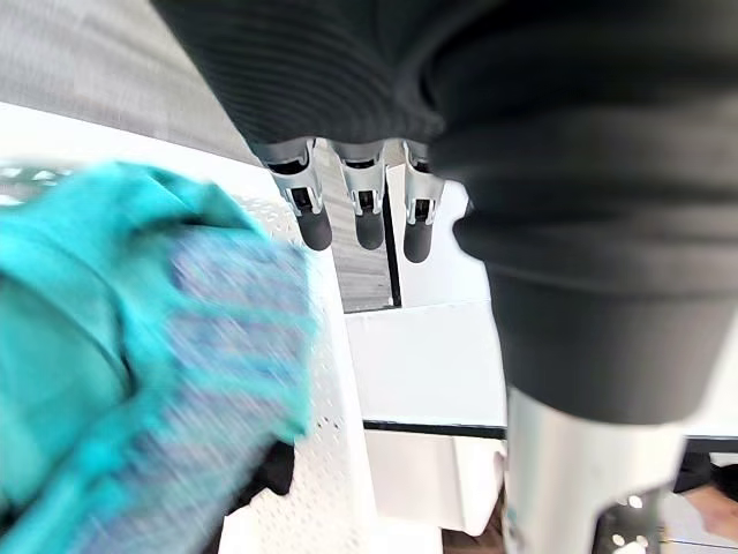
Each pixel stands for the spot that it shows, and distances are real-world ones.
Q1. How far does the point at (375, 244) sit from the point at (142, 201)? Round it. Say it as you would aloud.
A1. Ten centimetres.

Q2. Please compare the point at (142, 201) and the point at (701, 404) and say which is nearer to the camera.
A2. The point at (701, 404).

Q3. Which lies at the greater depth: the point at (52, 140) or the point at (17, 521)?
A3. The point at (52, 140).

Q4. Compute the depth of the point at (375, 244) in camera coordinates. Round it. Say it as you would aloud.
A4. Eighteen centimetres.

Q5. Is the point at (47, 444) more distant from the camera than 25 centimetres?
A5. No.

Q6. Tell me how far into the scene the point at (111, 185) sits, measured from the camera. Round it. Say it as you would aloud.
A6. Thirteen centimetres.

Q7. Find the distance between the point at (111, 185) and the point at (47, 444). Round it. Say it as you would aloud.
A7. Nine centimetres.

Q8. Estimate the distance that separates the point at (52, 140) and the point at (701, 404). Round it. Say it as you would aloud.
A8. Twenty-one centimetres.

